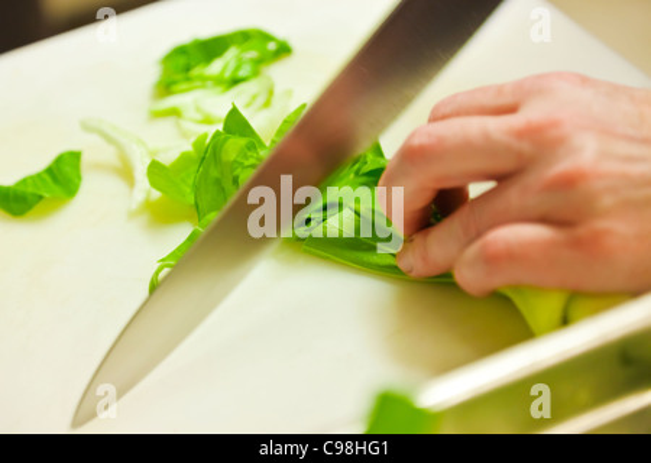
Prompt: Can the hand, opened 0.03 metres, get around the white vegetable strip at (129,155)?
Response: yes

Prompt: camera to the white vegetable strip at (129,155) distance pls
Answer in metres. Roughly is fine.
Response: 0.61 metres or so.

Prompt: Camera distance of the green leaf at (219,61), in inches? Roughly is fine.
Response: Looks like 26 inches.

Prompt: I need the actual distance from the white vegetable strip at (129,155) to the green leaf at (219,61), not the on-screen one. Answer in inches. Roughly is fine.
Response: Around 4 inches, point to point.

